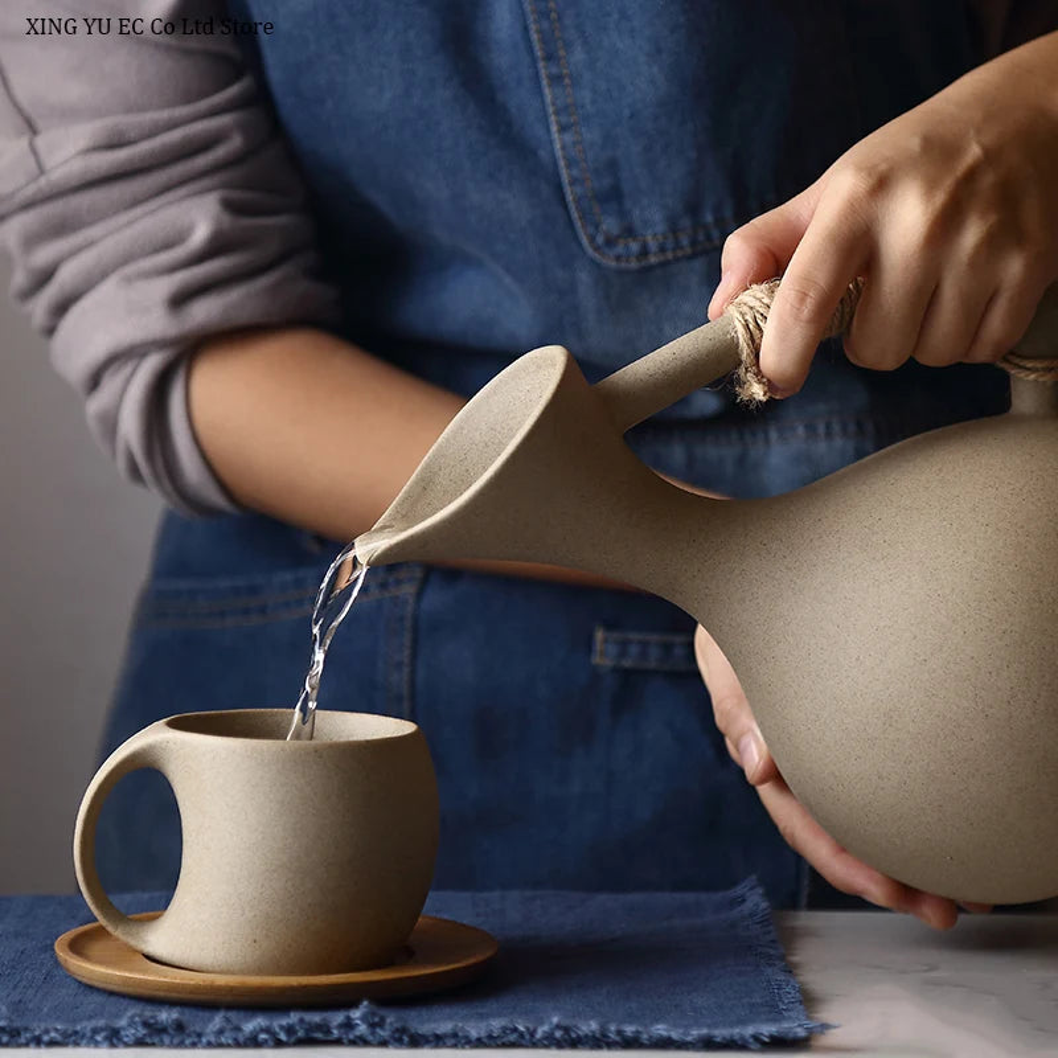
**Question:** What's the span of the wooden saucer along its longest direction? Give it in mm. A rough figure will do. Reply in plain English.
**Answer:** I'd guess 140 millimeters.

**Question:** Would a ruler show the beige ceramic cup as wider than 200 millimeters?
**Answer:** nope

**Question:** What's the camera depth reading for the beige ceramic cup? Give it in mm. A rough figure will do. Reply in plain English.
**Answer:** Looks like 767 millimeters.

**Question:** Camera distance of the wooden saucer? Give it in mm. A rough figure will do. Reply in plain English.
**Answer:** It's about 758 millimeters away.

